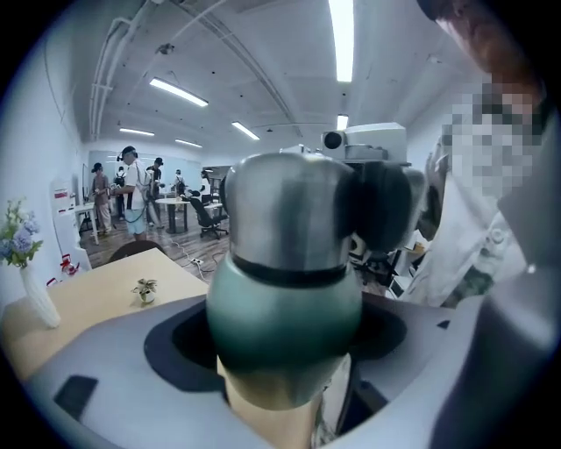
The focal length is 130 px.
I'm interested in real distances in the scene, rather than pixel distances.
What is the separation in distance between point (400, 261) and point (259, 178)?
114.06 inches

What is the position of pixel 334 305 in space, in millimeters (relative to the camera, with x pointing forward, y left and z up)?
(64, -31, -44)

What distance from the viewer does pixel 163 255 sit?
0.606 metres

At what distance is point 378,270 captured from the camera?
6.797 ft

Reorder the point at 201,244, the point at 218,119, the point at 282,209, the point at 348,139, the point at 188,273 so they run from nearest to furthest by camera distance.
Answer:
the point at 282,209 < the point at 348,139 < the point at 188,273 < the point at 201,244 < the point at 218,119

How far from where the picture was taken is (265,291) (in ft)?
0.210

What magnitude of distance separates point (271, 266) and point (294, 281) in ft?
0.048

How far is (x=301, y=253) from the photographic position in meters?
0.065

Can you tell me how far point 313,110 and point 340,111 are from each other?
2.463 ft

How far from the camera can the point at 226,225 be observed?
391.9 centimetres

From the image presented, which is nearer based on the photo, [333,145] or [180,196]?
[333,145]

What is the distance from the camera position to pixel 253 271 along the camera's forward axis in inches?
2.82

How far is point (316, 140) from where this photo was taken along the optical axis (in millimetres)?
4663

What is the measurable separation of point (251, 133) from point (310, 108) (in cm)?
197.2

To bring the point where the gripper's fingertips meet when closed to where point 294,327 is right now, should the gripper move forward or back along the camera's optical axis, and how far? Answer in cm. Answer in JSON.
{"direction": "back", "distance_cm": 5.1}

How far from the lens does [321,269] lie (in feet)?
0.224

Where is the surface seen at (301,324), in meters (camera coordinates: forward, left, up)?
(0.059, -0.011, -0.050)

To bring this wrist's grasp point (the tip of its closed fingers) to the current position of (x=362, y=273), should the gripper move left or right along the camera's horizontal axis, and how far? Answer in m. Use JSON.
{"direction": "right", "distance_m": 1.511}

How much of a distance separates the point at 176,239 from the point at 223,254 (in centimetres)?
128.9

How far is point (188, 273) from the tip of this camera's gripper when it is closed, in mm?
628

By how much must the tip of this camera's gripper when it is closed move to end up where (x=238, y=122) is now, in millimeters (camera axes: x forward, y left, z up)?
(2940, 1146, 3006)

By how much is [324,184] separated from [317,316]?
68 millimetres

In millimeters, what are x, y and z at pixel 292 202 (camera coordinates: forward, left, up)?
(61, -6, 12)

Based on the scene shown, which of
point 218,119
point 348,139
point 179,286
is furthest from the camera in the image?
point 218,119

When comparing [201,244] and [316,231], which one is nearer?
[316,231]

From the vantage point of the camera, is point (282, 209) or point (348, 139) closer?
point (282, 209)

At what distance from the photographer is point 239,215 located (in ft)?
0.234
